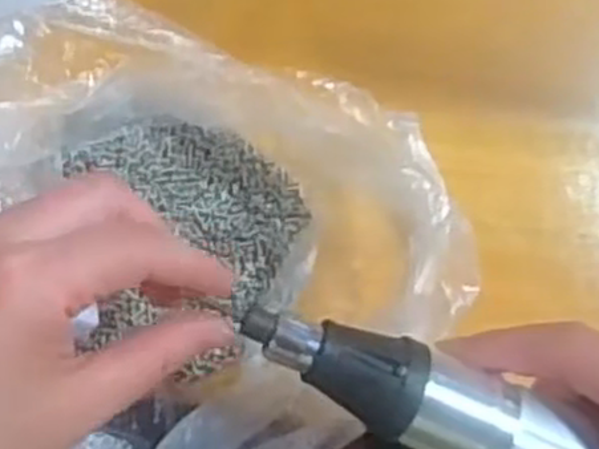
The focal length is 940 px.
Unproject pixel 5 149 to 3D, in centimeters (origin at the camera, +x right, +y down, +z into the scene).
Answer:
(-10.7, -2.7, 33.4)

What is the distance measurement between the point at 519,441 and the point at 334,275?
0.345 feet

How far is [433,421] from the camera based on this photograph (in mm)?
300

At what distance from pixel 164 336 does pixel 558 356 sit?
4.73 inches

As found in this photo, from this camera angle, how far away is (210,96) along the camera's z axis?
359 mm

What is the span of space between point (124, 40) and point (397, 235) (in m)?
0.131

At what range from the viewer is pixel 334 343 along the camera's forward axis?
29.9 cm

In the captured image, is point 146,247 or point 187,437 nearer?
point 146,247

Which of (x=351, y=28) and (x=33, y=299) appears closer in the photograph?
(x=33, y=299)

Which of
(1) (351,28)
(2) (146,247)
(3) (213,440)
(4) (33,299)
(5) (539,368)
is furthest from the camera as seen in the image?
(1) (351,28)

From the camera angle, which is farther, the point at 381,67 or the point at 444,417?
the point at 381,67

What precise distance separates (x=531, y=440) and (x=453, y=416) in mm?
24

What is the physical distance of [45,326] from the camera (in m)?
0.257

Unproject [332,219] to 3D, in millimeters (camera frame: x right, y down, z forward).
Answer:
(12, -2, 379)

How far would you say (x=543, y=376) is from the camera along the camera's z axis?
0.310 m

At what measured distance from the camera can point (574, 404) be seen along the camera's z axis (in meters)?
0.306

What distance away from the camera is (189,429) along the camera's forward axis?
1.123 ft

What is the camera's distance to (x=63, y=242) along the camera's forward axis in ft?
0.861

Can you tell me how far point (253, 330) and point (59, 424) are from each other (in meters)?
0.065

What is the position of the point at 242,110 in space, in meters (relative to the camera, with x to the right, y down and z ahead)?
(-0.022, -0.043, 0.359)

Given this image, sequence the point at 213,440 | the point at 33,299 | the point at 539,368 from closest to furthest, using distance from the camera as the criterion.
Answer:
the point at 33,299, the point at 539,368, the point at 213,440

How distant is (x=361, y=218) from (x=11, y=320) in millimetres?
166

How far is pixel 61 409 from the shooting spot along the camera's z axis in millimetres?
272
